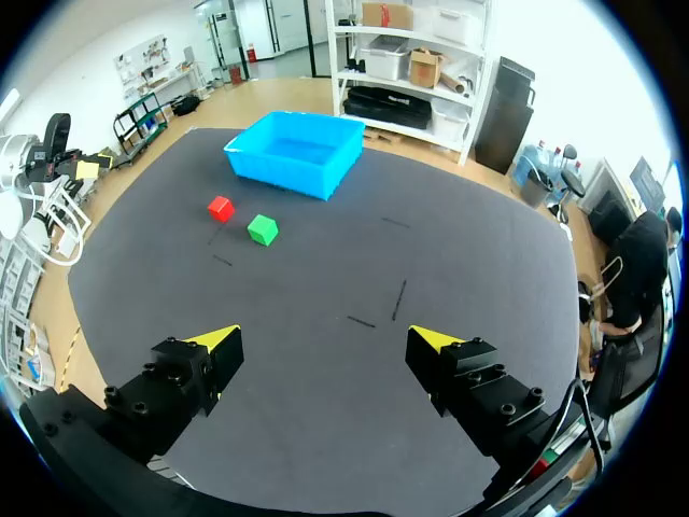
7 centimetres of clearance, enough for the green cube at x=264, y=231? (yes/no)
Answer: yes
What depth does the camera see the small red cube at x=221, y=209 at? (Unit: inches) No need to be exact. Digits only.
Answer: 14
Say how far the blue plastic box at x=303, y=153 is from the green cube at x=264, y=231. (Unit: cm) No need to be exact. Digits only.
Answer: 23
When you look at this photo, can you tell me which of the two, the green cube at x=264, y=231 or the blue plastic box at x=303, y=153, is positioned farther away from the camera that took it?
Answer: blue plastic box
